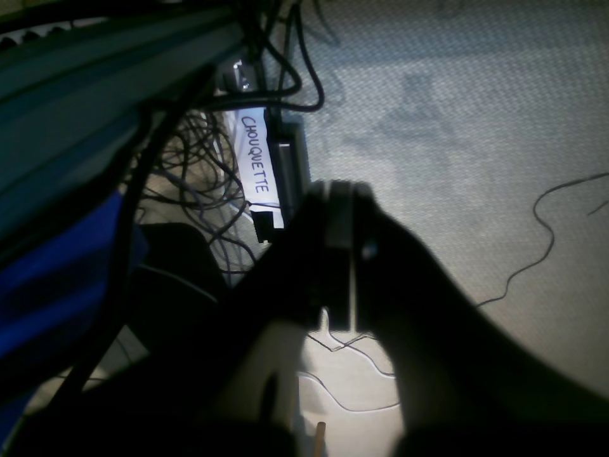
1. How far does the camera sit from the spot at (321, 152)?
0.605 m
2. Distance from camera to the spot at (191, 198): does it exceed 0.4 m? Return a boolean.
true
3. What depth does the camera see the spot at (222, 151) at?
0.591 m
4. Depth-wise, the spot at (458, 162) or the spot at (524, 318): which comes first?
the spot at (458, 162)
